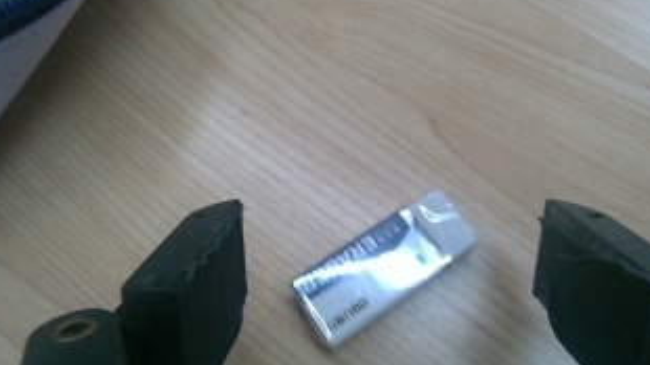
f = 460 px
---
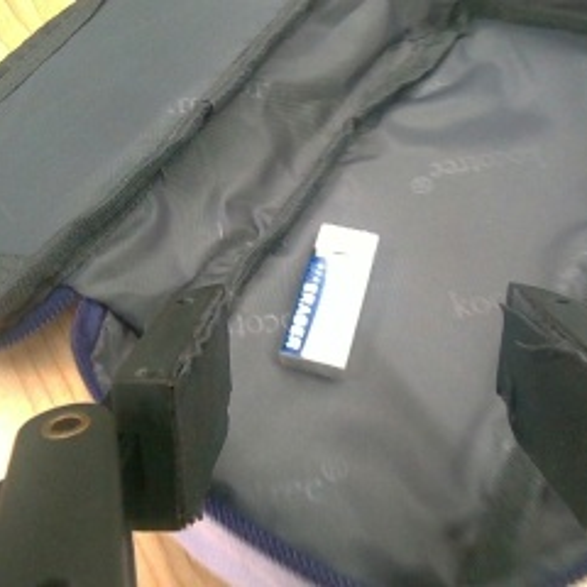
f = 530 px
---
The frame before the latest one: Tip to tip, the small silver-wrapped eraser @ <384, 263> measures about 0.044 metres.
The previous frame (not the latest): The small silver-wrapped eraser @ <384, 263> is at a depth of 0.106 metres.
